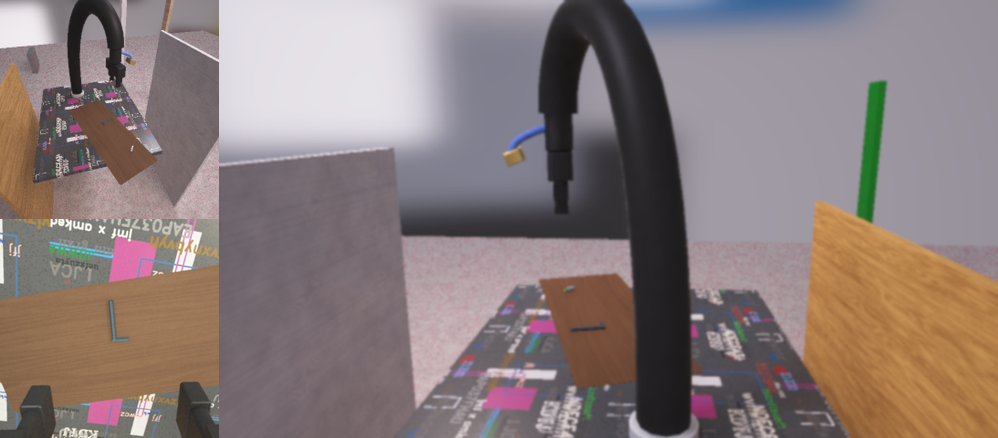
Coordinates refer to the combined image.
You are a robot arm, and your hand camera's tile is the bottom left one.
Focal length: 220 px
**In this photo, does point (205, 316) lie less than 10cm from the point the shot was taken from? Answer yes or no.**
no

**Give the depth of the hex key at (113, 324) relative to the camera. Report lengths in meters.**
0.345m

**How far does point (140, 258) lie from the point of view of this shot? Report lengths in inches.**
12.4in

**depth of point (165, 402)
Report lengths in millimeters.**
412mm

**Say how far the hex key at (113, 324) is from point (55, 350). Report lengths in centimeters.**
10.7cm

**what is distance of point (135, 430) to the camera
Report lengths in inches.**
17.3in

